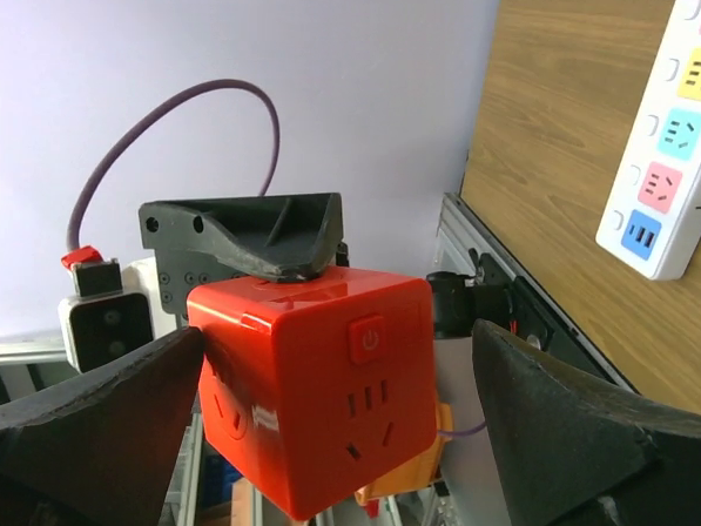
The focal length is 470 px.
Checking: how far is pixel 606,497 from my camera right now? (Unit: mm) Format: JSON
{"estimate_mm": 69}
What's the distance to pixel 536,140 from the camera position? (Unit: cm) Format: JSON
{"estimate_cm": 57.7}
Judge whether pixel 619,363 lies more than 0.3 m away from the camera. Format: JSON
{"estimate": true}
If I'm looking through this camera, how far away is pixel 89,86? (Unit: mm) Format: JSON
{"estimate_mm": 667}
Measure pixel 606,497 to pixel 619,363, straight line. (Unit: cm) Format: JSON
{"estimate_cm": 44.9}
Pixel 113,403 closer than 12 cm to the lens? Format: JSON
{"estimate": true}
